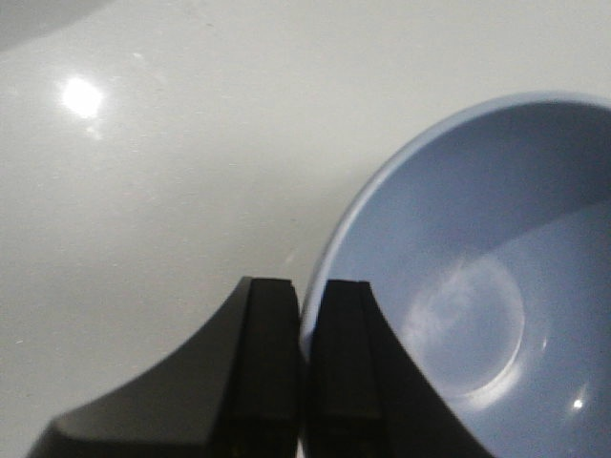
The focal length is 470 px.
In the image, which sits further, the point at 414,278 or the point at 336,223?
the point at 336,223

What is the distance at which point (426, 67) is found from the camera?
0.310 metres

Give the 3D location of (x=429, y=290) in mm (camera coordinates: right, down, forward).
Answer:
(42, 28, 160)

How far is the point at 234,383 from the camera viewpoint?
7.8cm

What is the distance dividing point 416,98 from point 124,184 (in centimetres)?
19.1

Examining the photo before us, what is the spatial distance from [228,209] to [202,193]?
0.018m

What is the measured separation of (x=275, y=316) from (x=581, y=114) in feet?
0.343

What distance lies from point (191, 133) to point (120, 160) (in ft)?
0.147

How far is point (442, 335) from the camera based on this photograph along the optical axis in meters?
0.161

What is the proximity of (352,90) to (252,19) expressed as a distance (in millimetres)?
80

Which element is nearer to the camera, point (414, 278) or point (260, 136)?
point (414, 278)

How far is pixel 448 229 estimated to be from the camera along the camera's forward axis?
155mm

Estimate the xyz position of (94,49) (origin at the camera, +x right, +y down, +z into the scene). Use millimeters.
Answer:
(-131, -99, 294)

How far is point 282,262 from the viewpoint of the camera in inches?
11.10

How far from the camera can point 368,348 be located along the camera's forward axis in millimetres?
90

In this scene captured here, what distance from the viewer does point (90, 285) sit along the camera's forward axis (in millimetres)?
270

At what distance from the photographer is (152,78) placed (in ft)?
0.963

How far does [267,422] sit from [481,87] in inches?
11.40

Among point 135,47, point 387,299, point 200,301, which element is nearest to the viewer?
point 387,299

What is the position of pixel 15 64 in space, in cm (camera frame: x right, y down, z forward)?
(-17.7, -8.7, 28.8)

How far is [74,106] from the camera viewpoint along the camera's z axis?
28.6 cm

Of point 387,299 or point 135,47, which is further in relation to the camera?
point 135,47

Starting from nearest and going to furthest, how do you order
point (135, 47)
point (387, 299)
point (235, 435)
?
point (235, 435) < point (387, 299) < point (135, 47)
